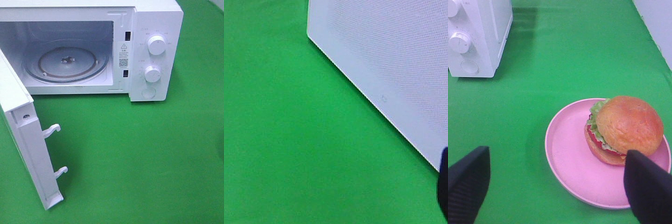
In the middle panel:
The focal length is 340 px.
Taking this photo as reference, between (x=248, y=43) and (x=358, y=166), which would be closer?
(x=358, y=166)

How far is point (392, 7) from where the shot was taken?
0.364 meters

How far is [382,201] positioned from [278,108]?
17.5 cm

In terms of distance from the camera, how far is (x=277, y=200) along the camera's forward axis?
14.95 inches

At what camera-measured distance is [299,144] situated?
0.425 meters

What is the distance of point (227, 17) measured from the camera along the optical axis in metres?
0.563

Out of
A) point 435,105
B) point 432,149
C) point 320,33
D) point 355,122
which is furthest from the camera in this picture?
point 320,33

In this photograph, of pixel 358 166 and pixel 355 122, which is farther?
pixel 355 122

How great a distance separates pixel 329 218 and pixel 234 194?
107mm

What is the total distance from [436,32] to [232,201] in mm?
273

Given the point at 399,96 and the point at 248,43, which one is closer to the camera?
the point at 399,96

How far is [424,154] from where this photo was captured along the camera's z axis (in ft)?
1.397

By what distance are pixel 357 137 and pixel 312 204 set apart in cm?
10.4

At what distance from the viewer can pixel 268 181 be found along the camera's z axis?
1.286 ft

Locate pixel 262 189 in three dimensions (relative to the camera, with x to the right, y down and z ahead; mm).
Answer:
(-82, 86, 386)

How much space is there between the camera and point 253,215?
0.367m

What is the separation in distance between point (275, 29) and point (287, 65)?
87 millimetres

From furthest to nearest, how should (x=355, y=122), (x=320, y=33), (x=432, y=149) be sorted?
(x=320, y=33)
(x=355, y=122)
(x=432, y=149)

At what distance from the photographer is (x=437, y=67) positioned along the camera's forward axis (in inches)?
13.82

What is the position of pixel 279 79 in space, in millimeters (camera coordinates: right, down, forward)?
(-82, -46, 487)

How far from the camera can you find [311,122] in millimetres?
448

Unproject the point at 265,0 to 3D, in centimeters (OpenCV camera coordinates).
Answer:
(-12.8, -20.2, 60.2)

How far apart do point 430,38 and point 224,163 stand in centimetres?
26.5
